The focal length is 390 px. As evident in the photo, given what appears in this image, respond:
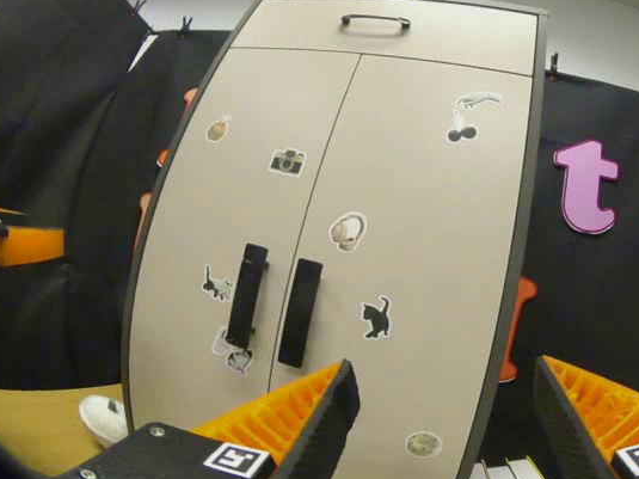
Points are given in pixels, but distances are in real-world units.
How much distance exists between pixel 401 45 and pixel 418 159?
210 millimetres

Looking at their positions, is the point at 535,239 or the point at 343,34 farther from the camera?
the point at 535,239

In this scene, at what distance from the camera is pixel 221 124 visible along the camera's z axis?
53.5 cm

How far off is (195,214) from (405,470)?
0.470m

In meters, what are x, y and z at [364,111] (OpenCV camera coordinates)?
(0.055, -0.191, 0.481)

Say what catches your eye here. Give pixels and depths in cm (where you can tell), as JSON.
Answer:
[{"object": "black handle", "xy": [404, 24], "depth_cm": 48.1}, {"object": "table", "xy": [24, 423]}, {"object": "tall beige double-door shoe cabinet", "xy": [348, 249], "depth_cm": 46.0}]

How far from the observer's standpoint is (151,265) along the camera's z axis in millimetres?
551

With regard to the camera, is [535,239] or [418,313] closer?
[418,313]

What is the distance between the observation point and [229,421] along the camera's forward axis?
109mm

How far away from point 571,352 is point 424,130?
827 millimetres

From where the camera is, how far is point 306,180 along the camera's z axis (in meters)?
0.491

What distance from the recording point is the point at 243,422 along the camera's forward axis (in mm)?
110

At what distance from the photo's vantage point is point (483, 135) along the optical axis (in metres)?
0.430

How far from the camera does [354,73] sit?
0.500 m

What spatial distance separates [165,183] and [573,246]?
100.3cm

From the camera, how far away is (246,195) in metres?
0.503

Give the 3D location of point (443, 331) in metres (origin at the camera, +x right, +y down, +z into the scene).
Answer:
(0.135, 0.124, 0.414)

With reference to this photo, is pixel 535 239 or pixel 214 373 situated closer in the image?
pixel 214 373
